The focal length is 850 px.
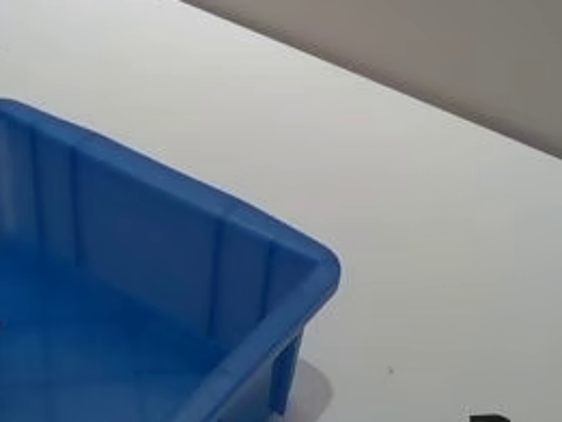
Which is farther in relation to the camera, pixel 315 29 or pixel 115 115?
pixel 315 29

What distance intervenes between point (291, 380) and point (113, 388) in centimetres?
7.1

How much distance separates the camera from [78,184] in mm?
351

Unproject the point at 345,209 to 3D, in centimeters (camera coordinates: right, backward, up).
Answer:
(3.4, -44.5, 0.0)

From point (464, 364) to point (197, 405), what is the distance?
16.0 cm

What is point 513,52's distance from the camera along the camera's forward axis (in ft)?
1.662

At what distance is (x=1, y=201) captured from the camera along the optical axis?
1.235 ft

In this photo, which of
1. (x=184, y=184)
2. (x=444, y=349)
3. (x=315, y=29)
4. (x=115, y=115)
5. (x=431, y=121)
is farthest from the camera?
(x=315, y=29)

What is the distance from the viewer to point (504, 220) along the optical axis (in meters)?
0.454

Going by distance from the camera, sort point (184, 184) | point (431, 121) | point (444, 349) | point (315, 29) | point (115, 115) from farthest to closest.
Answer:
point (315, 29) > point (431, 121) > point (115, 115) > point (444, 349) > point (184, 184)

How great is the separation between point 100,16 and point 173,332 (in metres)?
0.295

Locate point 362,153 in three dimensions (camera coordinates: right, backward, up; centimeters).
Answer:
(4.7, -48.7, 3.2)

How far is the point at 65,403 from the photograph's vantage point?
1.062 ft

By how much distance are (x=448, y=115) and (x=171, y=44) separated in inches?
7.32

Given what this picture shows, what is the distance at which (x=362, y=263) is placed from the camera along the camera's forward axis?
41.2 cm

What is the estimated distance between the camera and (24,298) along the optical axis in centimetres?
36.2

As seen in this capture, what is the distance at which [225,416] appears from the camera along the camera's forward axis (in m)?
0.277

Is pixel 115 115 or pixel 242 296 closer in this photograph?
pixel 242 296

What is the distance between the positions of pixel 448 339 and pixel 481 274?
5.2 cm

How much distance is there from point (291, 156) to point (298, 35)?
137 mm

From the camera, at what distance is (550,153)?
0.526m

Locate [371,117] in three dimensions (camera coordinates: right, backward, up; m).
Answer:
(0.055, -0.520, 0.057)

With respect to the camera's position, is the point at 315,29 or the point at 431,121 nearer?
the point at 431,121
